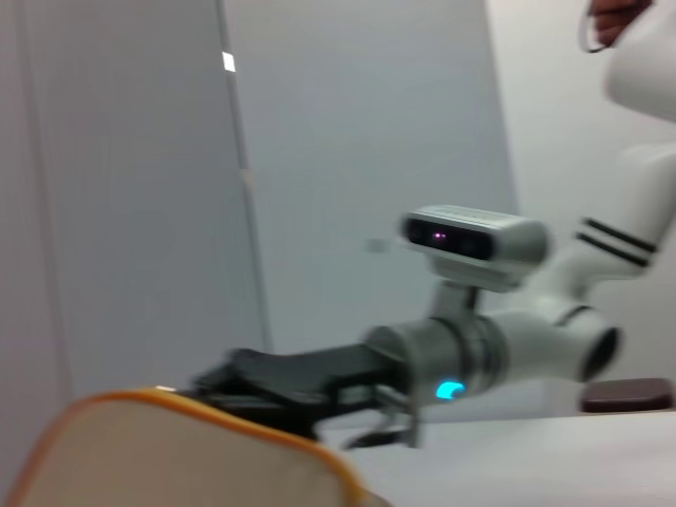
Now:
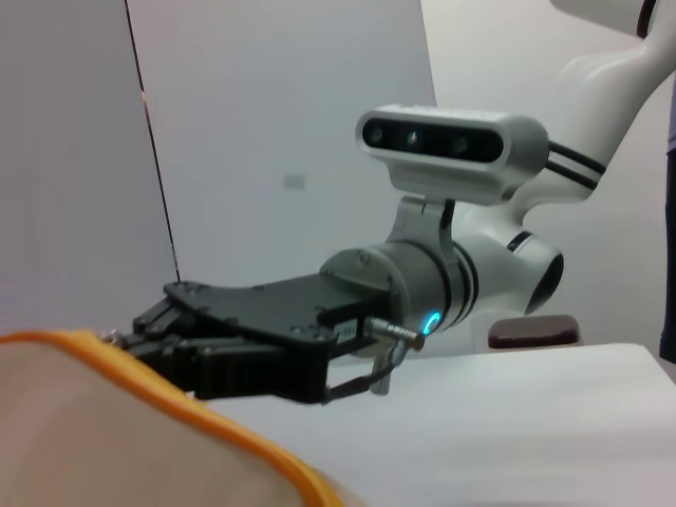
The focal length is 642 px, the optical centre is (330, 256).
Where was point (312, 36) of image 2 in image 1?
[391, 116]
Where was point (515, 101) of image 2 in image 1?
[602, 161]
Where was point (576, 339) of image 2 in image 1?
[669, 405]
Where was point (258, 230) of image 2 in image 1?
[340, 292]
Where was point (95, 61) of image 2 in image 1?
[201, 144]
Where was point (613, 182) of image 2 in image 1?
out of view
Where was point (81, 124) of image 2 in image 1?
[188, 199]
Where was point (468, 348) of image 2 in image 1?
[544, 411]
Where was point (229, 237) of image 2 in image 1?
[314, 298]
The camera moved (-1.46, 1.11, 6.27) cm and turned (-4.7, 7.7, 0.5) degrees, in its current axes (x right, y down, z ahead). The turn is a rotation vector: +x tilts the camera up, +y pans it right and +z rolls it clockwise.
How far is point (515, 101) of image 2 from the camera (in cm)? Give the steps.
In image 1: (602, 161)
Lens distortion: small
Corrected for the turn = (602, 161) rotated by (4.7, -7.7, -0.5) degrees = (507, 110)
Shift in y = 110 - 101 = 9 px, too small to triangulate
Depth by eye ≈ 206.5 cm
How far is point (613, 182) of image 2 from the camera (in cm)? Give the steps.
In image 1: out of view, so can't triangulate
Depth by eye ≈ 214.3 cm
